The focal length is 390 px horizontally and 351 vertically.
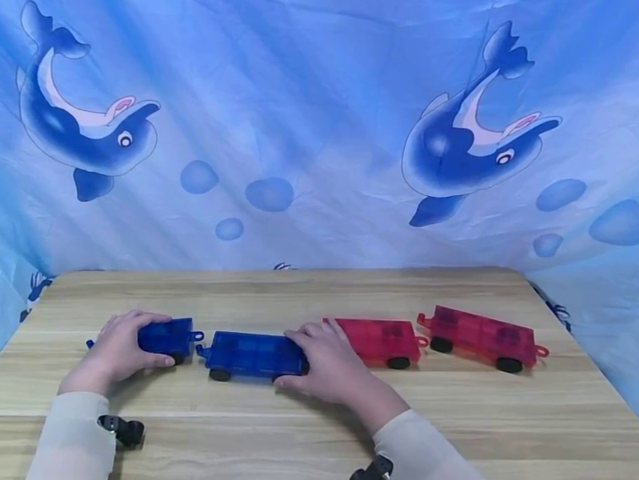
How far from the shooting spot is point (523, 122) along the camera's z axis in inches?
24.48

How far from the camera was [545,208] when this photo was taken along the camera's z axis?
2.411 feet

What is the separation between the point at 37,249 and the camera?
74.5cm

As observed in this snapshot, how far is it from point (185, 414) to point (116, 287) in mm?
367

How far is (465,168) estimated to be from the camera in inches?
26.10

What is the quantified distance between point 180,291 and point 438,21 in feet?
2.175

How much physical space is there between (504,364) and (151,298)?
638 millimetres

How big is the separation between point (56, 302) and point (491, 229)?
85.5 centimetres

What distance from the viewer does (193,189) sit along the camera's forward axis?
692mm

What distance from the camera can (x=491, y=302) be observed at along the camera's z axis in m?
0.806

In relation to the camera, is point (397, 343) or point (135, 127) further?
point (397, 343)

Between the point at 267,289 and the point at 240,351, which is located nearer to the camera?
the point at 240,351

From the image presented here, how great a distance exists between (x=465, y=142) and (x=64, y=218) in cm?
73.1

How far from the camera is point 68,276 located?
0.806m

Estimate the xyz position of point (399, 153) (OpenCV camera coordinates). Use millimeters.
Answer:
(120, -149, 621)

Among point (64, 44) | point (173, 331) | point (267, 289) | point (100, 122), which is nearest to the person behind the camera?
point (64, 44)

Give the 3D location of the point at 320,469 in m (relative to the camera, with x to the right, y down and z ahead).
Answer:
(-0.001, 0.339, 0.539)

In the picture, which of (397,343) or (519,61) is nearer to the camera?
(519,61)

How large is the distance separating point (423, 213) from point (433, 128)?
17.7cm

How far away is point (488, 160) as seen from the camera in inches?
25.93

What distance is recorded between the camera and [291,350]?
632mm

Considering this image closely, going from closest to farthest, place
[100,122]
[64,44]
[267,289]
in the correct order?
[64,44]
[100,122]
[267,289]

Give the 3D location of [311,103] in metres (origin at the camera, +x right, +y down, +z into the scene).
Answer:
(-0.012, -0.221, 0.570)
